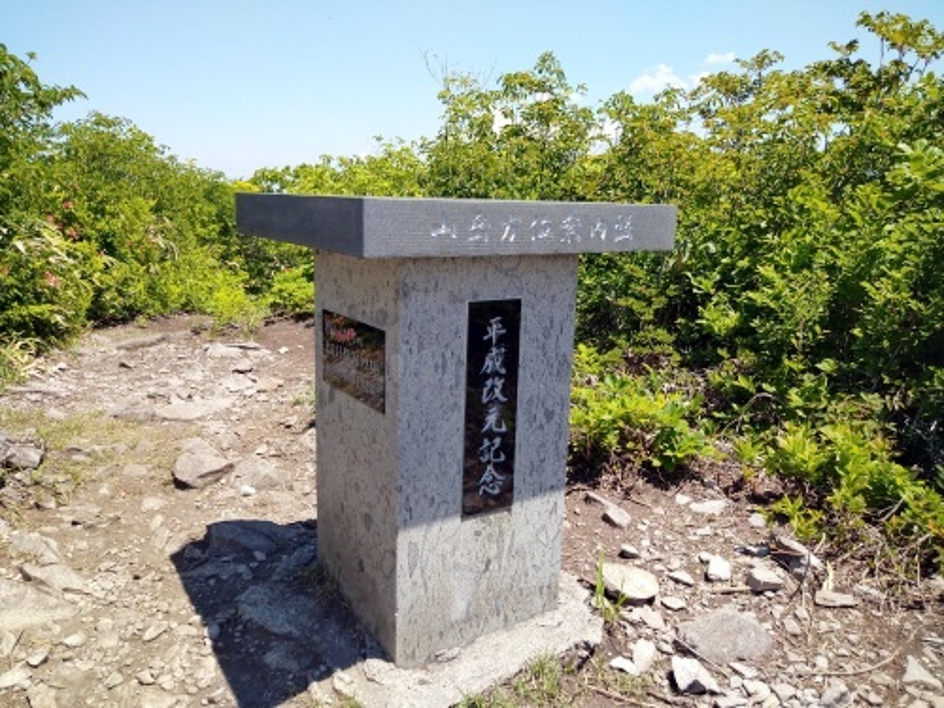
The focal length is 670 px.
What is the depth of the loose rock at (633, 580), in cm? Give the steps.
Endpoints: (601, 574), (659, 591)
True size: about 30.5 cm
Size in the image = sqrt((659 - 601)^2 + (591 - 574)^2) = 60 px
Distance = focal length * true size / size in the image = 670 * 30.5 / 60 = 340.6 cm
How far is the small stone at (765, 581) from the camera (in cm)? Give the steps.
Endpoints: (746, 579), (783, 579)
True size: about 19.3 cm
Size in the image = 783 - 746 = 37 px
Distance = focal length * true size / size in the image = 670 * 19.3 / 37 = 349.5 cm
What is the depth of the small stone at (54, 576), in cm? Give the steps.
Endpoints: (21, 565), (88, 589)
True size: about 35.2 cm
Size in the image = sqrt((88 - 21)^2 + (589 - 565)^2) = 71 px
Distance = focal length * true size / size in the image = 670 * 35.2 / 71 = 332.2 cm
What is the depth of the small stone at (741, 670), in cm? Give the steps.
Endpoints: (730, 662), (757, 676)
True size: about 13.7 cm
Size in the image = sqrt((757 - 730)^2 + (676 - 662)^2) = 30 px
Distance = focal length * true size / size in the image = 670 * 13.7 / 30 = 306.0 cm
